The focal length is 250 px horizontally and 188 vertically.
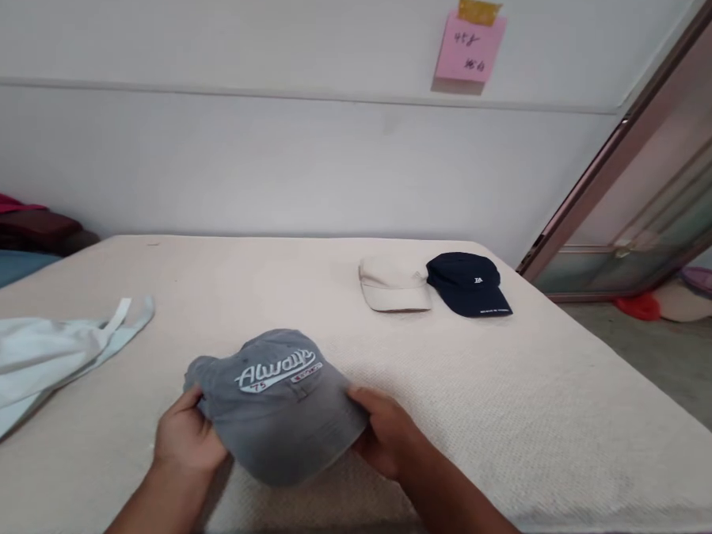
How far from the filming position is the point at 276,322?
506 millimetres

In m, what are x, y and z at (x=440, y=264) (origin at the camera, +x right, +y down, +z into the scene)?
(0.215, -0.009, 0.642)

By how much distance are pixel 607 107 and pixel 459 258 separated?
26.06 inches

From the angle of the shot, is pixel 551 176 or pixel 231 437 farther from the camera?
pixel 551 176

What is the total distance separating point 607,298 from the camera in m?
1.300

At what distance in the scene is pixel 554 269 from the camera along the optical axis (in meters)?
1.236

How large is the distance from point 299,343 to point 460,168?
2.707ft

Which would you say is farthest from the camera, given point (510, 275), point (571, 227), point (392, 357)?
point (571, 227)

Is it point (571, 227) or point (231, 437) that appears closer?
point (231, 437)

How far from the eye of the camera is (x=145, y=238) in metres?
0.830

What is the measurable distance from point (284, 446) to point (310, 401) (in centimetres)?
5.2

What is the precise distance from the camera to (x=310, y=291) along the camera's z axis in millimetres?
598

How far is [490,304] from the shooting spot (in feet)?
1.819

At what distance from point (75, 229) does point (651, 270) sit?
2303 mm

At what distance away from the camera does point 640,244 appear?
1.052m

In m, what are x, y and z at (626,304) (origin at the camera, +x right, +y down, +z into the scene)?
(1.376, 0.259, 1.264)

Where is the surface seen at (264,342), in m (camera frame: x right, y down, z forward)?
(-0.119, 0.132, 0.321)

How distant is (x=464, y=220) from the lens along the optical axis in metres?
0.962

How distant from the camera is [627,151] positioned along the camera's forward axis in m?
0.769

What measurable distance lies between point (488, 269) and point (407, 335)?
29.7 centimetres

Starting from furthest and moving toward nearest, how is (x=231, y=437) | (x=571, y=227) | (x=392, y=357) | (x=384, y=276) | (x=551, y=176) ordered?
1. (x=571, y=227)
2. (x=551, y=176)
3. (x=384, y=276)
4. (x=392, y=357)
5. (x=231, y=437)

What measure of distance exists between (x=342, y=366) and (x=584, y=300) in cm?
155.1
